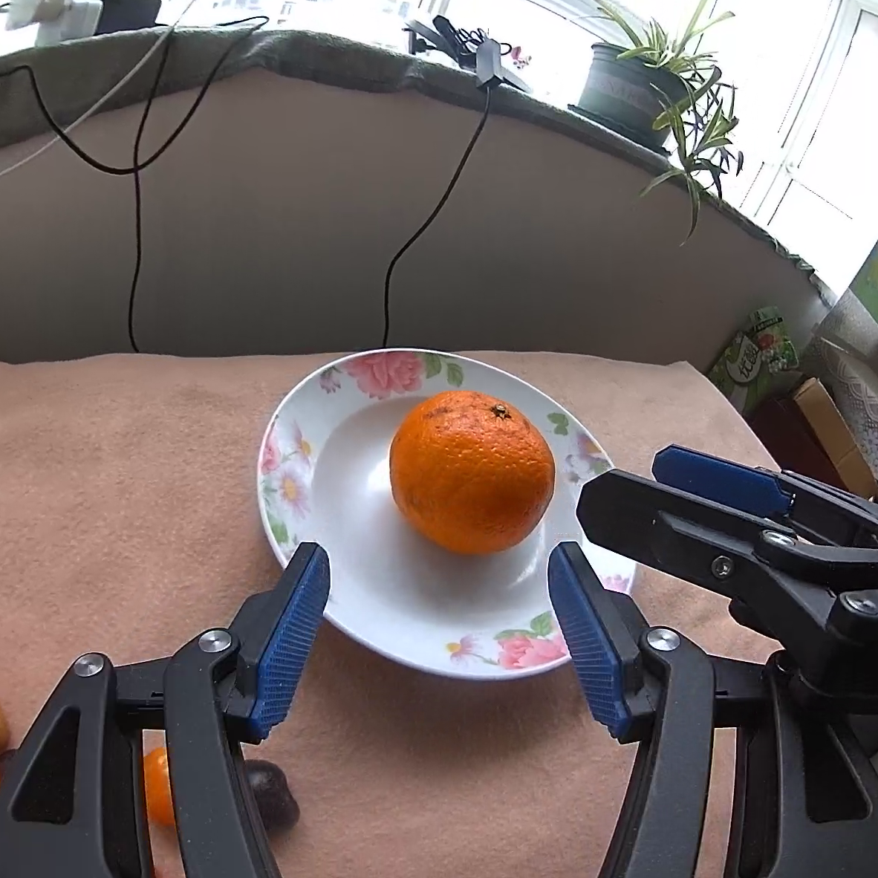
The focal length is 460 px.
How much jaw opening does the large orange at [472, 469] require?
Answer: approx. 0.070 m
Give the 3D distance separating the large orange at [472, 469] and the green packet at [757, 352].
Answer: approx. 0.790 m
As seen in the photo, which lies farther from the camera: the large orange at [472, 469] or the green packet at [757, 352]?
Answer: the green packet
